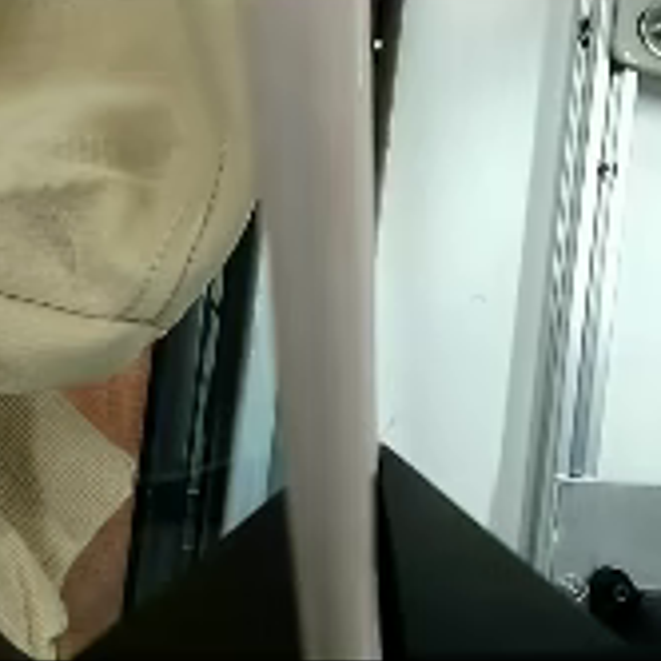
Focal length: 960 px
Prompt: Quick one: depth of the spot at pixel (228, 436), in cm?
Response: approx. 32.6 cm

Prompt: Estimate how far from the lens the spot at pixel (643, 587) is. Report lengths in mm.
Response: approx. 356 mm

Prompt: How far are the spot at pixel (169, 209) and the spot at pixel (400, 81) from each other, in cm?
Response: approx. 15.6 cm

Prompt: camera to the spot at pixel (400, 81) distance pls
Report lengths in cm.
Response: approx. 34.4 cm

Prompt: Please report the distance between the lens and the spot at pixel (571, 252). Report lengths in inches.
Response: approx. 14.4 in

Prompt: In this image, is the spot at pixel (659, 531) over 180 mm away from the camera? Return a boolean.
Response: true

